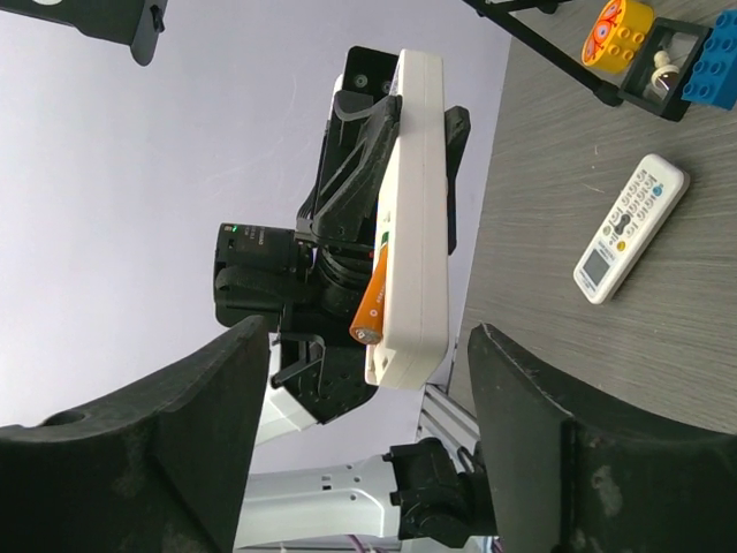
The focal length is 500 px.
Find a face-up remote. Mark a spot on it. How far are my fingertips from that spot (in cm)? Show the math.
Where the fingertips would meet: at (368, 334), depth ~ 14.9 cm
Face-up remote: at (654, 187), depth ~ 39.4 cm
Ahead = object depth - fingertip depth = 39.4 - 14.9 = 24.5 cm
Right of the fingertips ~ 22.3 cm
Down from the fingertips ~ -8.9 cm
Total distance = sqrt(ahead**2 + right**2 + down**2) = sqrt(24.5**2 + 22.3**2 + (-8.9)**2) = 34.3 cm
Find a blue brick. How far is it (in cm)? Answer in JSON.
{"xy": [736, 40], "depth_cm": 34.6}
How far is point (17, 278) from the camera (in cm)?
67.2
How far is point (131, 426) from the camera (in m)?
0.072
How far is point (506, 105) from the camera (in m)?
0.716
